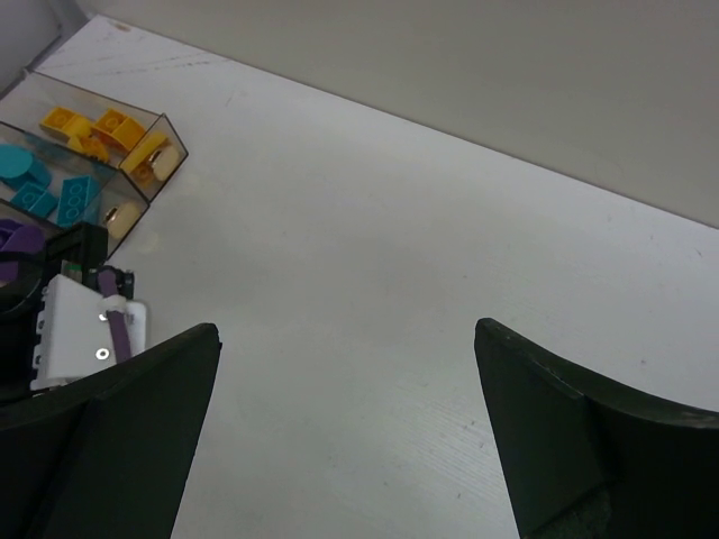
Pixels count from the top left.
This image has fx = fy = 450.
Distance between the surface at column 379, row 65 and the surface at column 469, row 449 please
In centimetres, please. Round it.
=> Roughly 40 centimetres.
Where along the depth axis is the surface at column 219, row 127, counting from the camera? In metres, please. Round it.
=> 0.55 metres from the camera.
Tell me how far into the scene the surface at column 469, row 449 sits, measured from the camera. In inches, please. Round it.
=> That's 15 inches.
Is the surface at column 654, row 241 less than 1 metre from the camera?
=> Yes
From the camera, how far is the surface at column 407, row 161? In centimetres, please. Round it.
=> Somewhere near 51 centimetres.
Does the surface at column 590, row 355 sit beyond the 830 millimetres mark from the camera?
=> No
